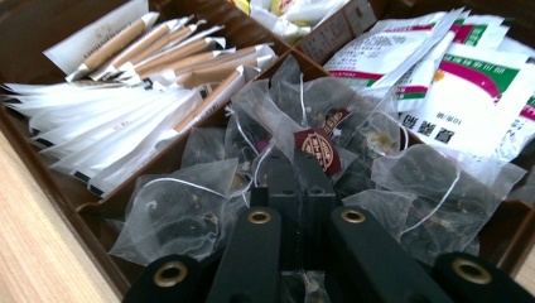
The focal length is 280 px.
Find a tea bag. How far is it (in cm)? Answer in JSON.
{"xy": [173, 224], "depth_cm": 11.1}
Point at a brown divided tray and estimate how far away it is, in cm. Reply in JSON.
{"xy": [38, 22], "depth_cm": 15.2}
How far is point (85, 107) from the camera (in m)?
0.13
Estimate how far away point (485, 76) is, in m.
0.14
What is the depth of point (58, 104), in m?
0.13
